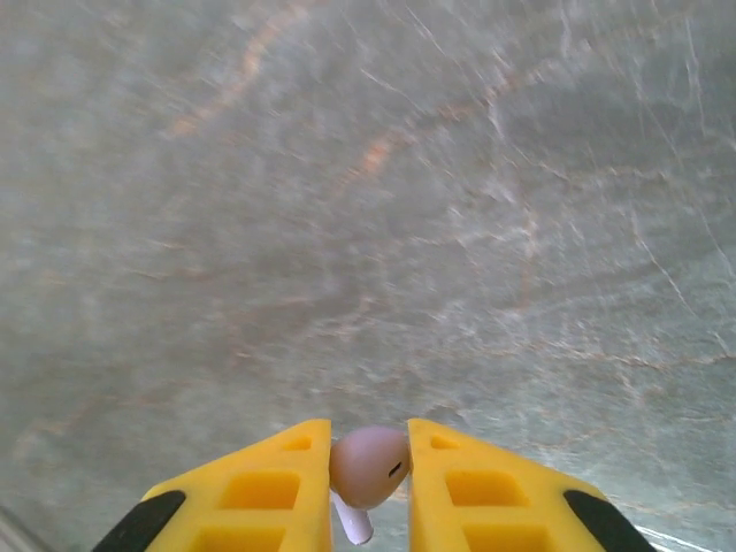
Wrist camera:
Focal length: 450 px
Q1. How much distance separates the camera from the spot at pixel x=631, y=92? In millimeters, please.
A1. 164 millimeters.

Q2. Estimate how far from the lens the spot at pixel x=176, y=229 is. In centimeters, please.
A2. 31.7 centimeters.

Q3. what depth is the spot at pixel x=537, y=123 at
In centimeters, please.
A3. 18.3 centimeters.

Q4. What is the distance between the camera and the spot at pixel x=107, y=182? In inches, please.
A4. 14.5 inches.

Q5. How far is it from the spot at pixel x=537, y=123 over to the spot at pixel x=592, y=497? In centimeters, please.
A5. 15.6 centimeters.

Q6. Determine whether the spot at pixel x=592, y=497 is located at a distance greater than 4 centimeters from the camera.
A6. Yes.

